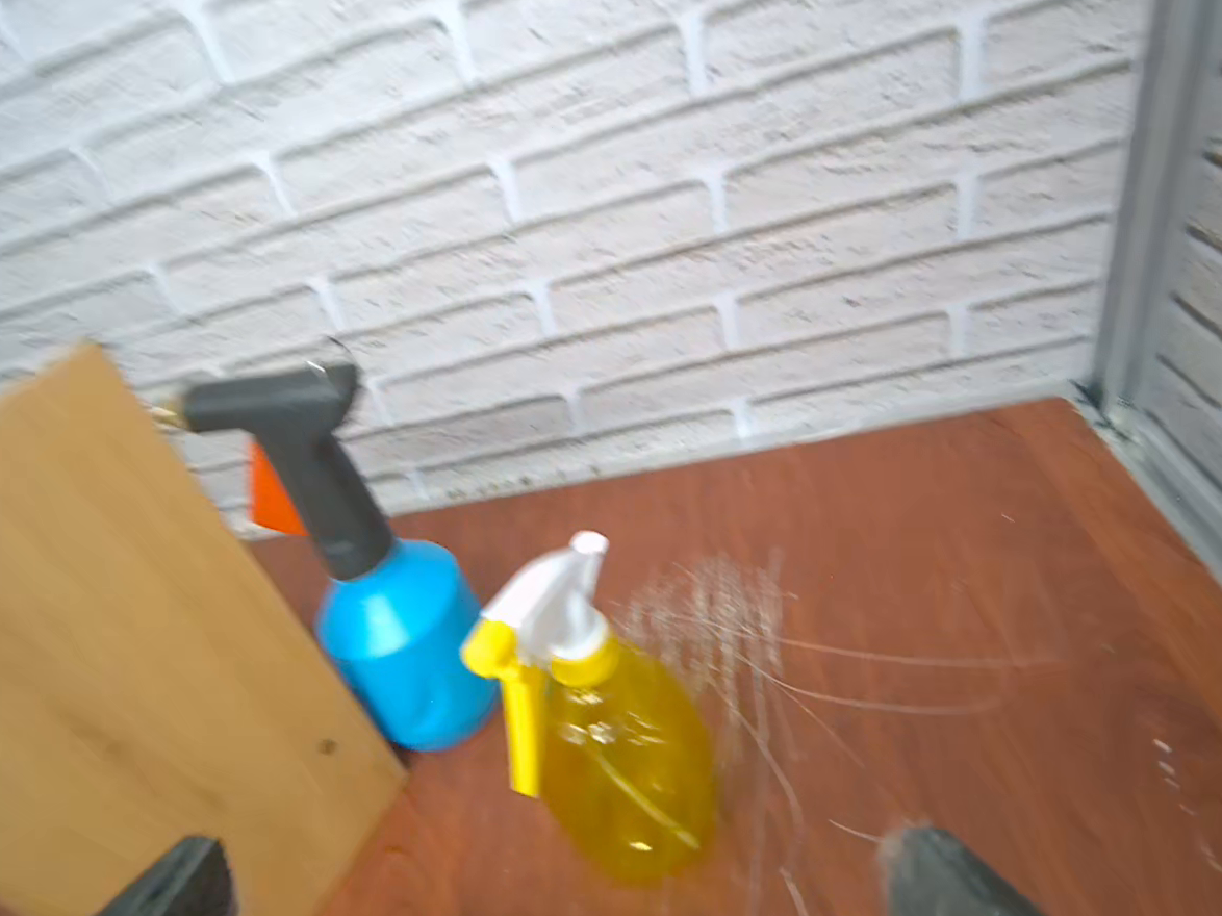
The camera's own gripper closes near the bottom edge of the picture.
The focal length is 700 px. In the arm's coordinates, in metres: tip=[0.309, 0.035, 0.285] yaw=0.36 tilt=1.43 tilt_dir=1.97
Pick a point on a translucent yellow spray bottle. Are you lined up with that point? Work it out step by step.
Translucent yellow spray bottle: pixel (630, 747)
Where the gripper would land if lowered straight down: below the image
Error right in the image ≈ -0.026 m
Error up in the image ≈ 0.146 m
Image right, in the arm's axes = (cos(yaw), sin(yaw)) = (cos(0.36), sin(0.36)) = (0.936, 0.352)
Image up, in the arm's axes = (-sin(yaw), cos(yaw)) = (-0.352, 0.936)
Move = error right × image right + error up × image up = -0.026 × (0.936, 0.352) + 0.146 × (-0.352, 0.936) = (-0.076, 0.128) m
Goal = tip + move = (0.309, 0.035) + (-0.076, 0.128) = (0.233, 0.163) m
Length of the move = √((-0.076)² + 0.128²) = 0.149 m
Lined up (within 0.02 m)? 0.149 ≥ 0.02, so no
